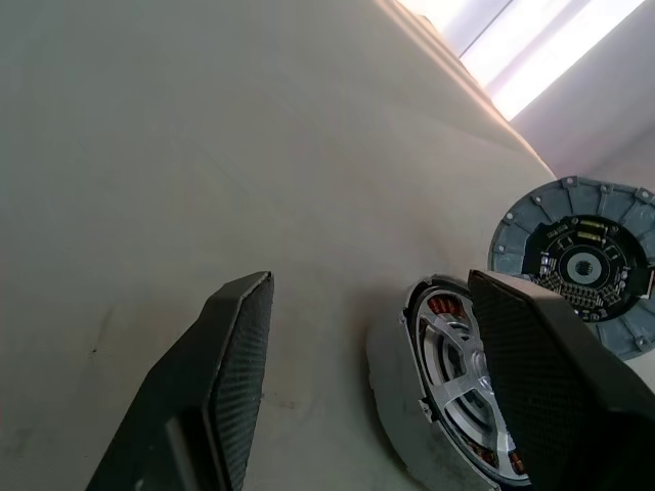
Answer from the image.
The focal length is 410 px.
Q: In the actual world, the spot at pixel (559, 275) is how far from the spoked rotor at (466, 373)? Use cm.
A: 9.9 cm
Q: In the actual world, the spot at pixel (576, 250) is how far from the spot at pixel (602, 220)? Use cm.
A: 2.0 cm
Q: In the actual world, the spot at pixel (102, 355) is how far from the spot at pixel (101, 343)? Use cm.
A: 0.4 cm
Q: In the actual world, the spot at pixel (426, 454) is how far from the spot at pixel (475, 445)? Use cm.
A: 1.8 cm
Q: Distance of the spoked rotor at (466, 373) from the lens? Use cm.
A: 16.2 cm
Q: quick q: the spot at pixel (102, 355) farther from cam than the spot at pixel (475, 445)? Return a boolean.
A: False
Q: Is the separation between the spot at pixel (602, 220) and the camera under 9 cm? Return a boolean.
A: False
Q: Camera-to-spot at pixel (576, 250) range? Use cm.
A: 21.9 cm
